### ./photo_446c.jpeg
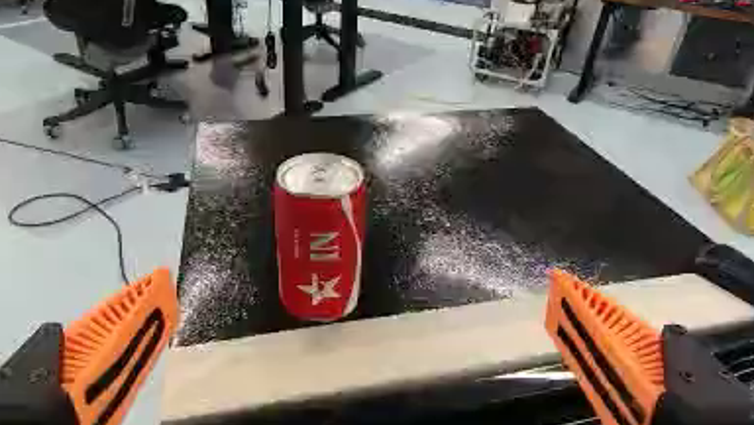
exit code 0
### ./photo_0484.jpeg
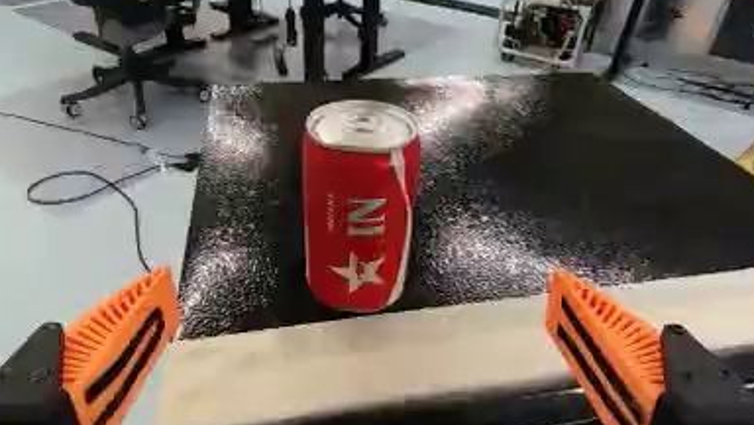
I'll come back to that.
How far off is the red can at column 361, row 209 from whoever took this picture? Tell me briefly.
About 22.0 cm.

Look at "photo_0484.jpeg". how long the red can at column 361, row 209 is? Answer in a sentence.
That's around 11.2 cm.

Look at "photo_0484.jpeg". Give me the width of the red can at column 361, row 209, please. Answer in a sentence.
It measures about 5.4 cm.

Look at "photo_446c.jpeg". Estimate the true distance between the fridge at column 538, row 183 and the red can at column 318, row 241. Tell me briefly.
Estimated: 30.4 cm.

